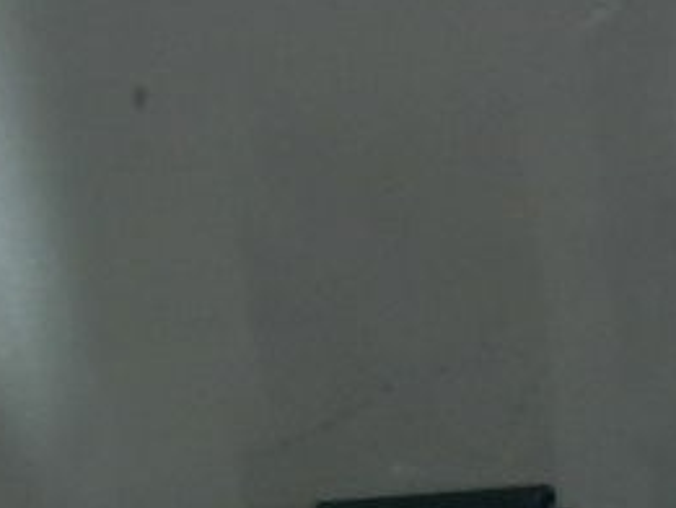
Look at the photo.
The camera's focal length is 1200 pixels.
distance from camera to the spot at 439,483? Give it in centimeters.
Around 16.1 cm.
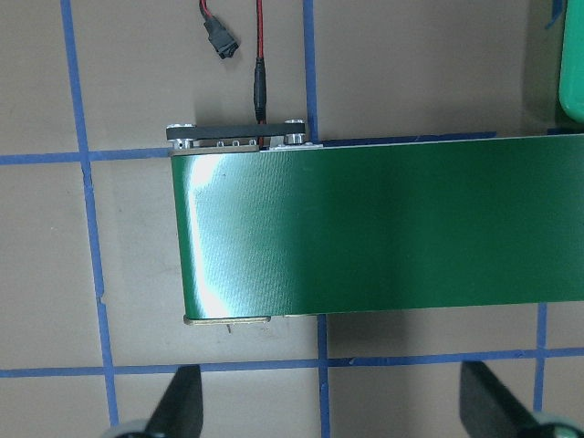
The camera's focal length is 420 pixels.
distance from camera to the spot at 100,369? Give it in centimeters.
Around 47.4 cm.
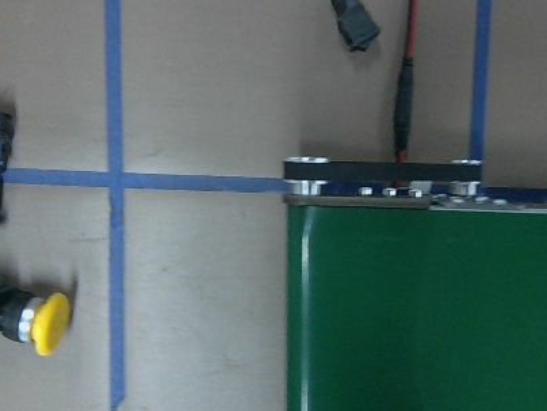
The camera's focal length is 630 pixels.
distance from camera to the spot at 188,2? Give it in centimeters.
Around 40.3 cm.
